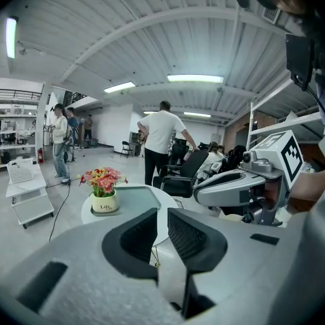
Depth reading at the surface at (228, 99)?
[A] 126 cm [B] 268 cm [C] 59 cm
[B]
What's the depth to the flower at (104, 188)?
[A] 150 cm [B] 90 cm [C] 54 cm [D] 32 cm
[D]
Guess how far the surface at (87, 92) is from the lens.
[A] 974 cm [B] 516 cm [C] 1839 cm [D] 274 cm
[D]
